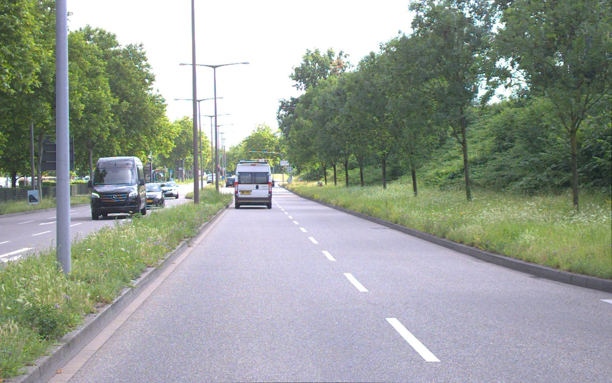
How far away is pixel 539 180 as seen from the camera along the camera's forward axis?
128 ft

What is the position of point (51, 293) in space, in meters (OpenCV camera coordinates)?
(-2.57, 1.07, 11.13)

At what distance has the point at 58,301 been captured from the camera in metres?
10.9

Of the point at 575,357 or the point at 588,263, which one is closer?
the point at 575,357

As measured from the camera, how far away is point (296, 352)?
9918mm

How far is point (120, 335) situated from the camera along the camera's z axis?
35.3 ft

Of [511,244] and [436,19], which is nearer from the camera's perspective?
[511,244]

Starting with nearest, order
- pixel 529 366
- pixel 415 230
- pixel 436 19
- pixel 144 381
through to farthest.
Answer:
pixel 144 381 → pixel 529 366 → pixel 415 230 → pixel 436 19

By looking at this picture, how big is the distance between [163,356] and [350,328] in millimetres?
2634

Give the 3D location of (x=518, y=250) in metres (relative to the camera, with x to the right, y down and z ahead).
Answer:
(4.08, 1.18, 20.75)

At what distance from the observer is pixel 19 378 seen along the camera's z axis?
7.53 m

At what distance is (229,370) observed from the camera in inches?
352

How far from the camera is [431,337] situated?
35.7 ft

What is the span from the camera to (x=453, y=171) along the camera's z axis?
2688 inches

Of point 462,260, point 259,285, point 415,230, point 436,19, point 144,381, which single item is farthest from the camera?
point 436,19

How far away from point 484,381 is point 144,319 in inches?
187

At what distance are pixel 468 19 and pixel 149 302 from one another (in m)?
33.7

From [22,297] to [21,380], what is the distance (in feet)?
11.1

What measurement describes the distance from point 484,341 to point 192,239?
46.3 ft

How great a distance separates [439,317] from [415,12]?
35288 mm

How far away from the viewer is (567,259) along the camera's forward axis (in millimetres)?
18453

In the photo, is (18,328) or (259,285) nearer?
(18,328)

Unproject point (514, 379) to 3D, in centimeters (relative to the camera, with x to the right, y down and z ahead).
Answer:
(166, 150, 859)
